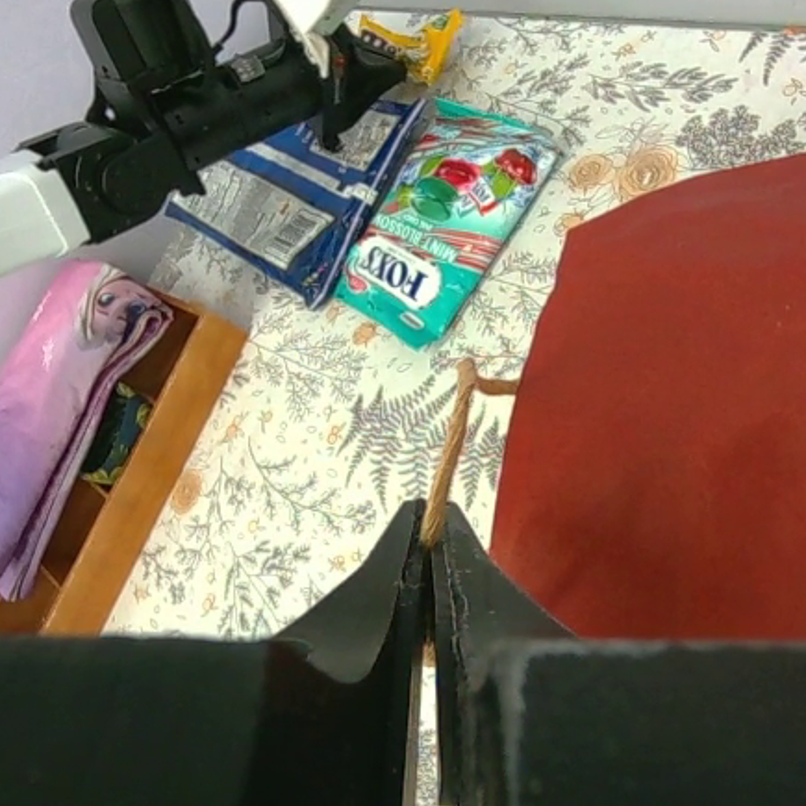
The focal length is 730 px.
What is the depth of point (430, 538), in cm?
11.9
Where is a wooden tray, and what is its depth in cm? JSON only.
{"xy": [100, 536], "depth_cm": 59.2}
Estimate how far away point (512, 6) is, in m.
0.59
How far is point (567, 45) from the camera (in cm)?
53.0
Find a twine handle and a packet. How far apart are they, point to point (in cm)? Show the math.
Twine handle: at (430, 528), depth ≈ 12.3 cm
Packet: at (471, 176), depth ≈ 50.2 cm
Offset in the image plane ≈ 19.1 cm
Depth offset = 50.2 - 12.3 = 37.9 cm
Distance = √(offset in the image plane² + depth offset²) = √(19.1² + 37.9²) = 42.4 cm
